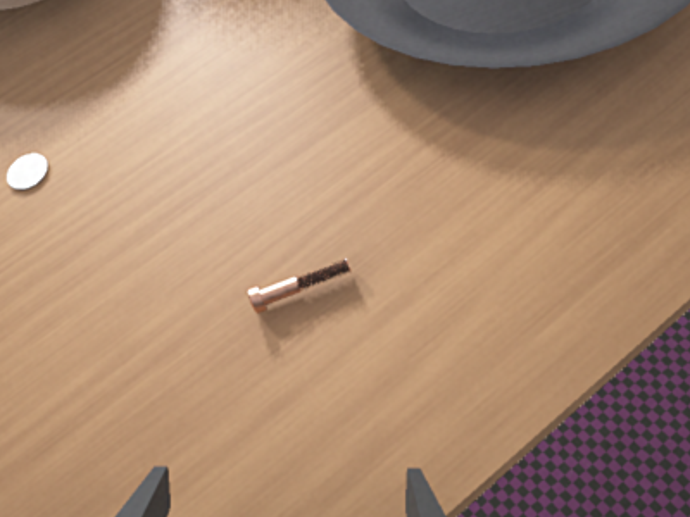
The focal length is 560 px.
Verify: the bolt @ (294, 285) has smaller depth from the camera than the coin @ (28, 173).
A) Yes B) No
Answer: A
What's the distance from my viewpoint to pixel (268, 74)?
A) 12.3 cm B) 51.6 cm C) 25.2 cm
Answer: C
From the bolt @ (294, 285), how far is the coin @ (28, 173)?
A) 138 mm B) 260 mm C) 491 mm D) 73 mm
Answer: A
